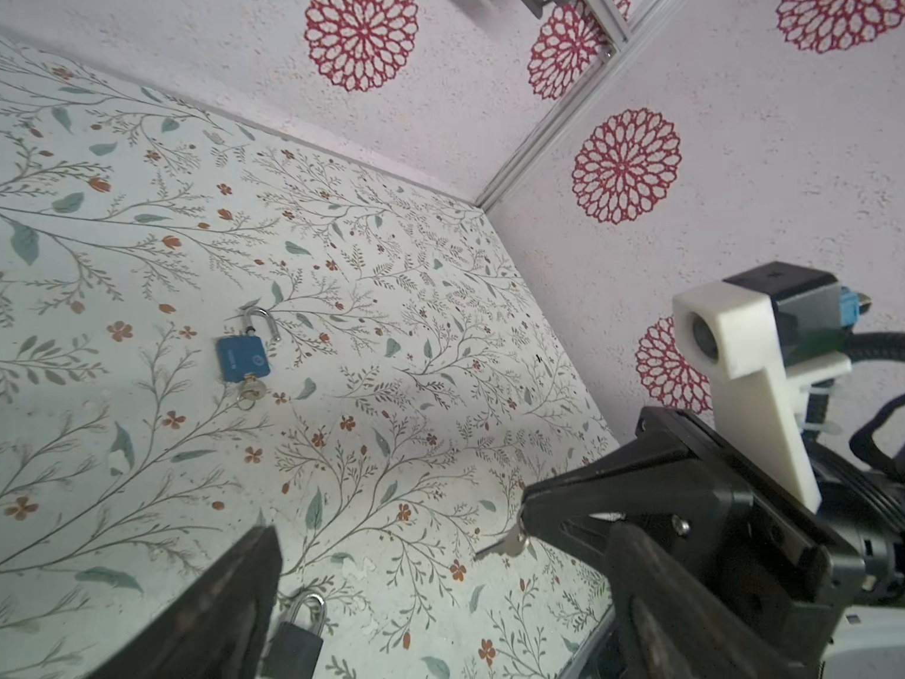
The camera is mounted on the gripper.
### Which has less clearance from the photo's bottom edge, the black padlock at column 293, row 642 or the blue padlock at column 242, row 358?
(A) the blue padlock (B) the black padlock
B

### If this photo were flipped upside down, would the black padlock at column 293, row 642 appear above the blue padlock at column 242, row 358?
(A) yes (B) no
A

